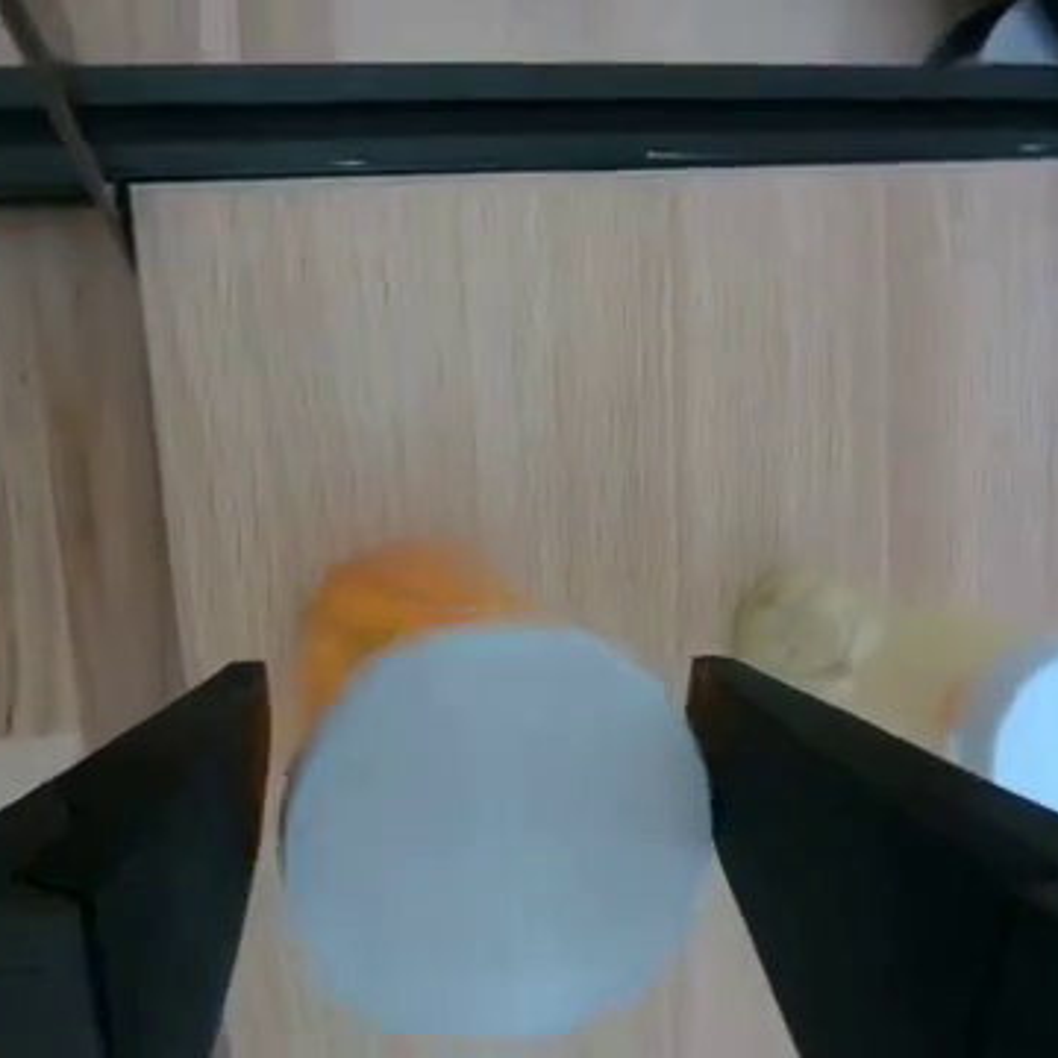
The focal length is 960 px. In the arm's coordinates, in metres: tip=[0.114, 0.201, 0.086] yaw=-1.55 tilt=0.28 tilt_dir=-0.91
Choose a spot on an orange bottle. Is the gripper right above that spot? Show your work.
Orange bottle: at (454, 771)
Going straight down, the gripper lands at: (478, 704)
Error right in the picture ≈ -0.007 m
Error up in the picture ≈ -0.001 m
Picture right, in the arm's axes = (cos(yaw), sin(yaw)) = (cos(-1.55), sin(-1.55)) = (0.021, -1.000)
Picture up, in the arm's axes = (-sin(yaw), cos(yaw)) = (1.000, 0.021)
Move = error right · picture right + error up · picture up = -0.007 · (0.021, -1.000) + (-0.001) · (1.000, 0.021) = (-0.001, 0.007) m
Goal = tip + move = (0.114, 0.201) + (-0.001, 0.007) = (0.113, 0.208) m
Distance to move = √((-0.001)² + 0.007²) = 0.007 m
Lined up (within 0.02 m)? 0.007 < 0.02, so yes
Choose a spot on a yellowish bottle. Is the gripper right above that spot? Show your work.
Yellowish bottle: at (971, 692)
Going straight down, the gripper lands at: (478, 704)
Error right in the picture ≈ 0.064 m
Error up in the picture ≈ -0.003 m
Picture right, in the arm's axes = (cos(yaw), sin(yaw)) = (cos(-1.55), sin(-1.55)) = (0.021, -1.000)
Picture up, in the arm's axes = (-sin(yaw), cos(yaw)) = (1.000, 0.021)
Move = error right · picture right + error up · picture up = 0.064 · (0.021, -1.000) + (-0.003) · (1.000, 0.021) = (-0.002, -0.064) m
Goal = tip + move = (0.114, 0.201) + (-0.002, -0.064) = (0.112, 0.137) m
Distance to move = √((-0.002)² + (-0.064)²) = 0.064 m
Lined up (within 0.02 m)? 0.064 ≥ 0.02, so no
